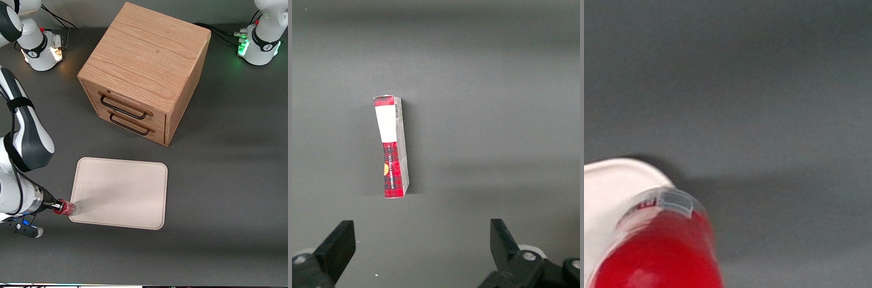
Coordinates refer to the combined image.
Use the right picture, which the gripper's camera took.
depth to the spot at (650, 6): 30.0 centimeters
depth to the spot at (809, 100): 31.3 centimeters
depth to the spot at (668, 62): 30.3 centimeters
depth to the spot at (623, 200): 30.6 centimeters
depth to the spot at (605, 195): 30.4 centimeters
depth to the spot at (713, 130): 30.9 centimeters
